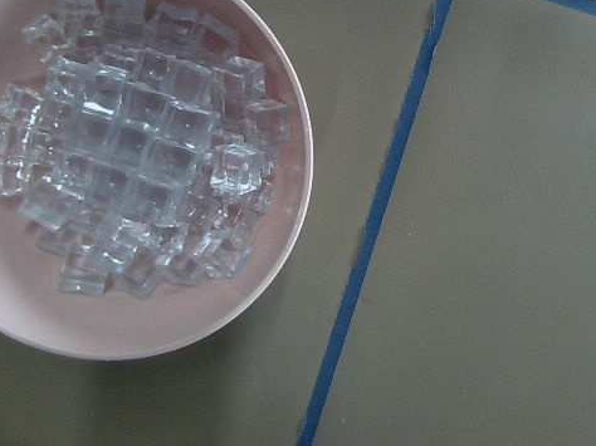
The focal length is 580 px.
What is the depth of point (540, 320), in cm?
38.8
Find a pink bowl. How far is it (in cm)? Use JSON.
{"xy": [6, 277], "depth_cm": 31.6}
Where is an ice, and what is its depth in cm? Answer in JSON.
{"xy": [20, 103], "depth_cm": 33.0}
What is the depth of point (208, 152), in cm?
32.6
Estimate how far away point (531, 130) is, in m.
0.380
